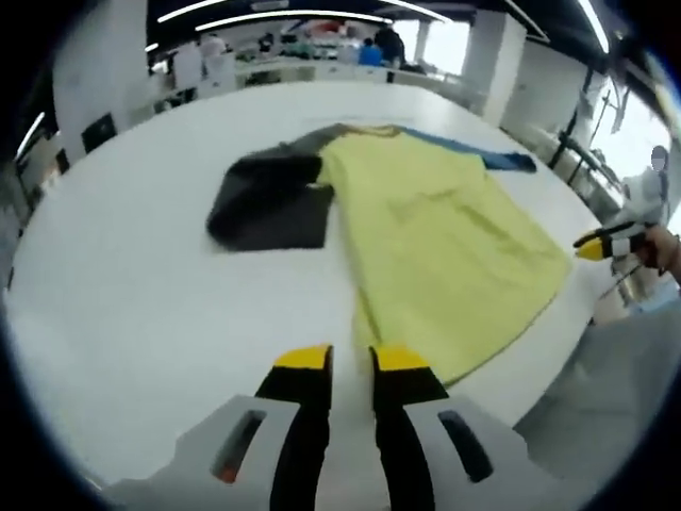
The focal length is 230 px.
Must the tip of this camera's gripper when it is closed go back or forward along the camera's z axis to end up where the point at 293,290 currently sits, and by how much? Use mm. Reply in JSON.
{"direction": "forward", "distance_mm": 47}

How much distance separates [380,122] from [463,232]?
13.08 inches

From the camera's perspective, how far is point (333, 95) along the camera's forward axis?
22.71 inches

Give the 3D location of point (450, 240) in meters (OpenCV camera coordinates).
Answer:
(0.105, -0.013, 0.219)

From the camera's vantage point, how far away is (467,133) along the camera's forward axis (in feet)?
1.62

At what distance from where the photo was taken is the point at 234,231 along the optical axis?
0.19 m

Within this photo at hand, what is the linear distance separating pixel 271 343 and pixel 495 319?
0.19m

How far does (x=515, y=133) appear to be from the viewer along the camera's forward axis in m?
3.09

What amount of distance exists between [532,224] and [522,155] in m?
0.29

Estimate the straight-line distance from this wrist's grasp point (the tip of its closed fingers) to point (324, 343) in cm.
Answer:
3.1

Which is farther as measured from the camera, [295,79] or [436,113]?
[295,79]

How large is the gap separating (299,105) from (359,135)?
0.26m

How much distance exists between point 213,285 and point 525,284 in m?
0.31

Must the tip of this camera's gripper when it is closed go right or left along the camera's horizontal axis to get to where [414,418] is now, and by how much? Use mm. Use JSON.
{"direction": "right", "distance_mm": 23}

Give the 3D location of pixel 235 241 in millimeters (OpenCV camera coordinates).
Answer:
(-104, -10, 190)

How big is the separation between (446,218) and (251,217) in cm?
20.7

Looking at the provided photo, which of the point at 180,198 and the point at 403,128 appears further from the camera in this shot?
the point at 403,128

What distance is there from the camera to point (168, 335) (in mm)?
130

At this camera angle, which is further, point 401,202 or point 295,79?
point 295,79

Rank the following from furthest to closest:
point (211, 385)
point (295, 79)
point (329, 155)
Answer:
point (295, 79)
point (329, 155)
point (211, 385)

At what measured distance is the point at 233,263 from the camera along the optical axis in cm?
18.1

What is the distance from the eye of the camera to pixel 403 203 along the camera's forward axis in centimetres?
24.5

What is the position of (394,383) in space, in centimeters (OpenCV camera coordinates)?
(1.7, 5.0, 7.5)

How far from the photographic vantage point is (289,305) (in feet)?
0.54

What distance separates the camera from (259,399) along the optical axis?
0.06m

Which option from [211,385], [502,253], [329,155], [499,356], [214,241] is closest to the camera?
[211,385]

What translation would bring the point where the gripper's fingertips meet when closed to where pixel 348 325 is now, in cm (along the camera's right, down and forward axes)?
(0.2, 0.2, 3.4)
